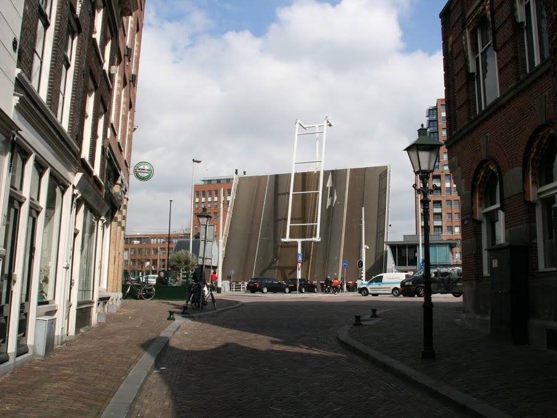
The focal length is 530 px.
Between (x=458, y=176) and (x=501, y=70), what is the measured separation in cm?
320

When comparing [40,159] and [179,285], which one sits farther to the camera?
[179,285]

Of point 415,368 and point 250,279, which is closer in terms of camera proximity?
point 415,368

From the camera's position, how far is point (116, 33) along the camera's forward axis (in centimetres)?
1620

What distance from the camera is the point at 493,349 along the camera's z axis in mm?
9366

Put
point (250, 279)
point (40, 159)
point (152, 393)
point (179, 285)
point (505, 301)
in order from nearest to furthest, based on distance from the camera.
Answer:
1. point (152, 393)
2. point (40, 159)
3. point (505, 301)
4. point (179, 285)
5. point (250, 279)

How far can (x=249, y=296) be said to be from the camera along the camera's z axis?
36.0 m

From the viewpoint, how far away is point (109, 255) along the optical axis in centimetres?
1917

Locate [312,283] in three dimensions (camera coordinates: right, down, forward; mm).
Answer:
(2942, 6344, 45604)

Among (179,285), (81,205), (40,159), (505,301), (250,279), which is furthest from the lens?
(250,279)

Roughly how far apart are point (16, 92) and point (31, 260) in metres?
2.86

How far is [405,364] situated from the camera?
831 cm

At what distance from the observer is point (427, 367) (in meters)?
8.01

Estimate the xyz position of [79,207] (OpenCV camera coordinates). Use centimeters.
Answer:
(-454, -4, 1227)

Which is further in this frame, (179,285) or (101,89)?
(179,285)

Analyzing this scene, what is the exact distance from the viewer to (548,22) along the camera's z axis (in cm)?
726

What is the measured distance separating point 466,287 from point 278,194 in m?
36.9

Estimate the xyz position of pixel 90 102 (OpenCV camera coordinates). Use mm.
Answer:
(-4699, -2656, 13401)

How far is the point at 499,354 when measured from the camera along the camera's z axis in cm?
889

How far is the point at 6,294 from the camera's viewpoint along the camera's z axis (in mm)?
7398

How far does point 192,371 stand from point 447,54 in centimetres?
1136

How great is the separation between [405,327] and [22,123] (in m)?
9.93

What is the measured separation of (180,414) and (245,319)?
1155 cm
